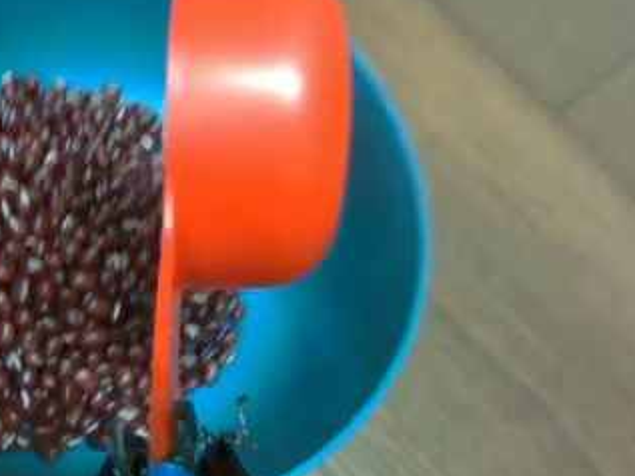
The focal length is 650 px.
What's the camera's distance to the point at <121, 189>? Use mm. Answer: 200 millimeters
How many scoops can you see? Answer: One scoop
Depth of the point at <549, 455> from the viewer? Use mm. Answer: 302 millimeters
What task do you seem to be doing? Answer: Scooping or pouring beans
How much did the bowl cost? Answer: I can't tell the bowl's price from this photo.
Give me the depth of the blue bowl seen at <375, 317>. Use mm. Answer: 176 millimeters
